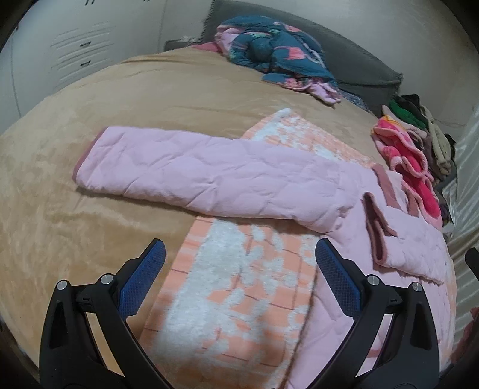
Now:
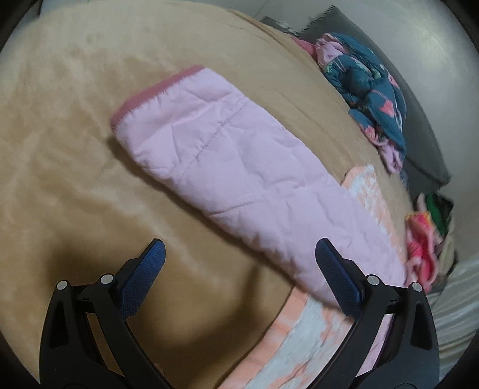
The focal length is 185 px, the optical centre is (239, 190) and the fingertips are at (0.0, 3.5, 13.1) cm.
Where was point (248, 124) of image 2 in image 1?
[136, 143]
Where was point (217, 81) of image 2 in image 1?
[115, 131]
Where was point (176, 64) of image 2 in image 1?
[95, 133]
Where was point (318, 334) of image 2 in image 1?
[239, 246]
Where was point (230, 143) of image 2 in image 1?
[126, 158]
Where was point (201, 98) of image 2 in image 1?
[108, 145]
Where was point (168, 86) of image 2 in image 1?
[90, 149]
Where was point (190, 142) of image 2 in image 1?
[108, 168]
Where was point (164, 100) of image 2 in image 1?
[90, 157]
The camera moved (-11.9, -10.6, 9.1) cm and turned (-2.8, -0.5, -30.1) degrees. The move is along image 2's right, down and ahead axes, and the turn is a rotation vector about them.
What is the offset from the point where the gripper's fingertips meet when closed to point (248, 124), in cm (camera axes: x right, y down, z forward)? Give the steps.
Same point in image 1: (136, 143)
Lens distortion: too large to triangulate
Estimated depth ≈ 18.5 cm
Right of the camera ≈ 0.9 cm
Down from the camera ≈ -6.9 cm
From the fingertips = (right, down, depth) − fingertips = (0.9, -6.9, 18.5) − (0.0, 3.5, 13.1) = (0.9, -10.4, 5.4) cm
Would the fingertips close on that exact spot? no
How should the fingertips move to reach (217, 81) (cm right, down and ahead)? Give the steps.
Same point in image 1: (115, 131)
Lens distortion: too large to triangulate
Estimated depth ≈ 18.8 cm
Right of the camera ≈ -2.6 cm
Down from the camera ≈ -12.8 cm
From the fingertips = (right, down, depth) − fingertips = (-2.6, -12.8, 18.8) − (0.0, 3.5, 13.1) = (-2.6, -16.3, 5.7) cm
Would the fingertips close on that exact spot? no
